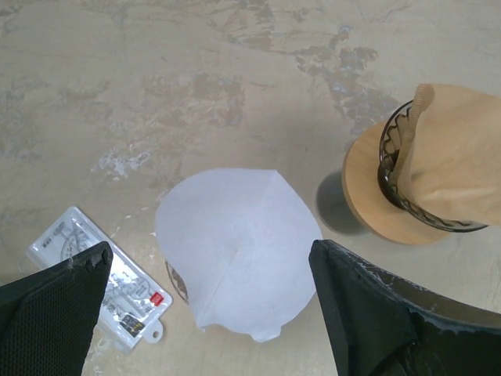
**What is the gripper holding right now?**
Nothing, its fingers are open

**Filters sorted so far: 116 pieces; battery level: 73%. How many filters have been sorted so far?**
So far, 116 pieces have been sorted.

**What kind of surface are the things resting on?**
They are on a flat, beige-grey surface with worn, mottled patches.

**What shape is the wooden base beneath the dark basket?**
Round, like a disc

**How far should the jaws open to grab the white paper filter seen at (x=239, y=243), in metres?**
0.092 m

